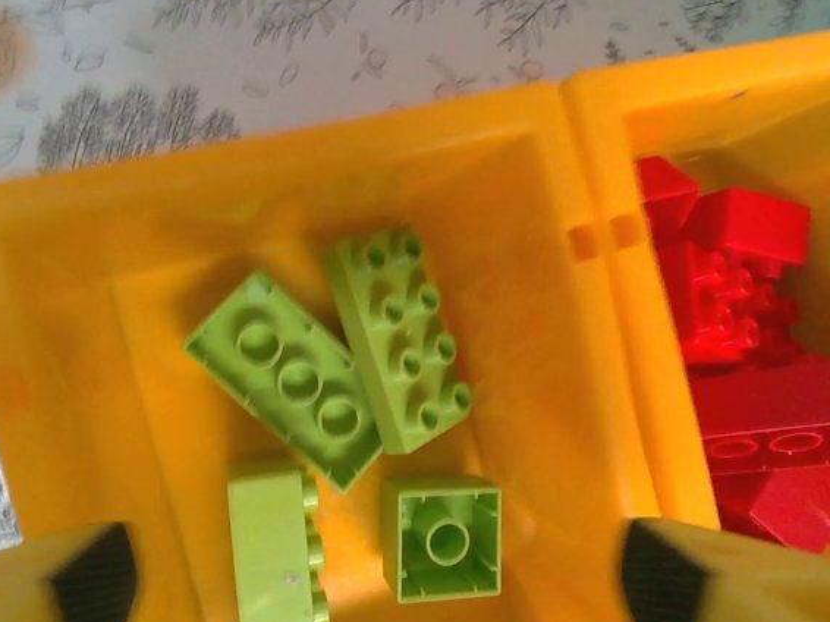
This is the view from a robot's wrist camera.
The actual length of the lime green lego located at (x=401, y=344) is close to 6.0 centimeters.
The red lego located at (x=669, y=191) lies at a distance from the lime green lego located at (x=401, y=344) of about 9.2 centimeters.
The range from the camera to the lime green lego located at (x=401, y=344) is 16.5 centimeters.
The range from the camera to the lime green brick located at (x=270, y=492) is 15.0 centimeters.
To fit around the lime green lego located at (x=401, y=344), the fingers should spread 2.9 centimeters.
